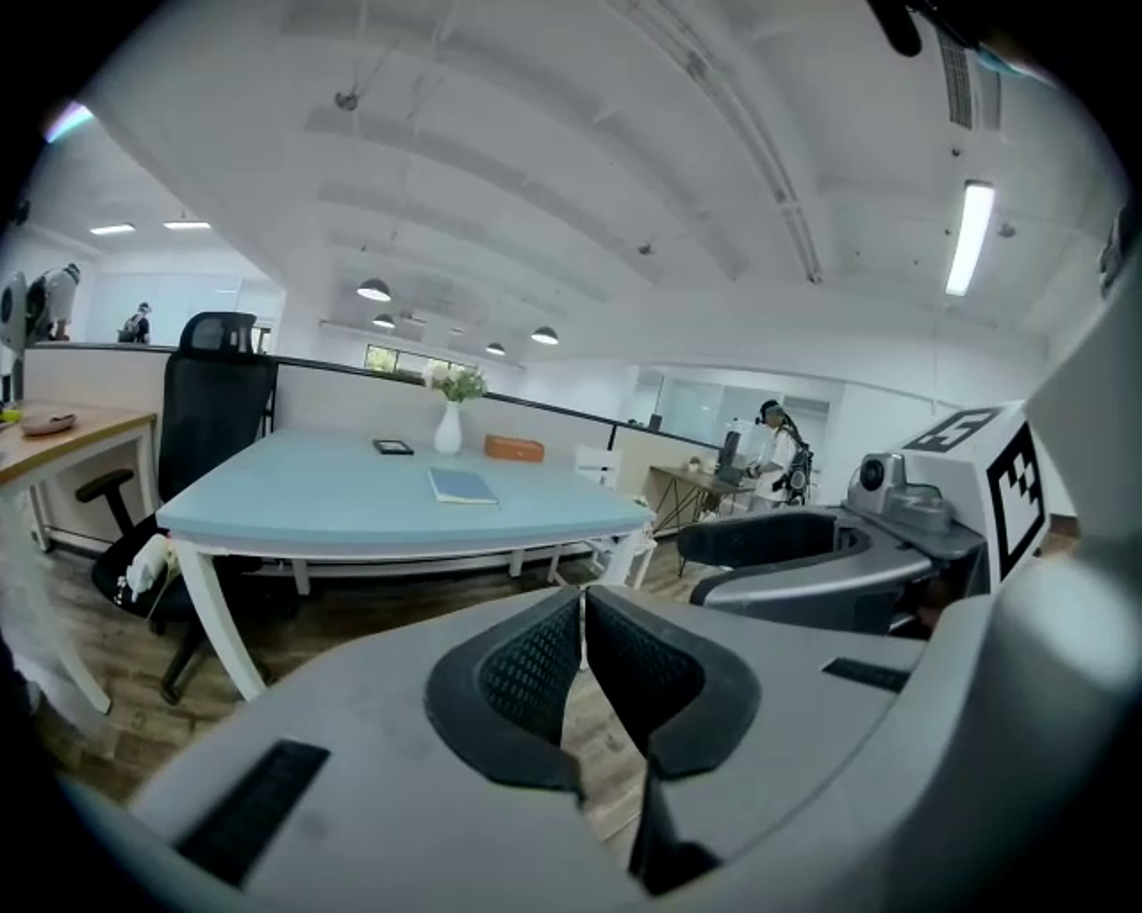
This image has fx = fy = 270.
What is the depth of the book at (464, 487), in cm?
69.8
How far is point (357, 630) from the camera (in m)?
0.809
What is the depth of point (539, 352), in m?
6.018
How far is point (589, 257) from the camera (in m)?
3.841
